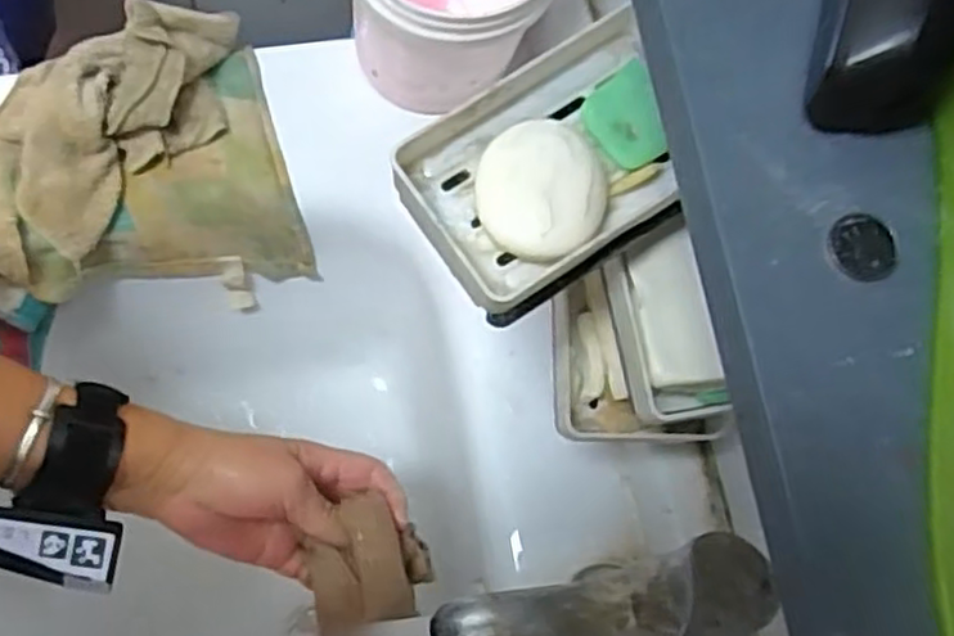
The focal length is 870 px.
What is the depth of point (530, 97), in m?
0.34
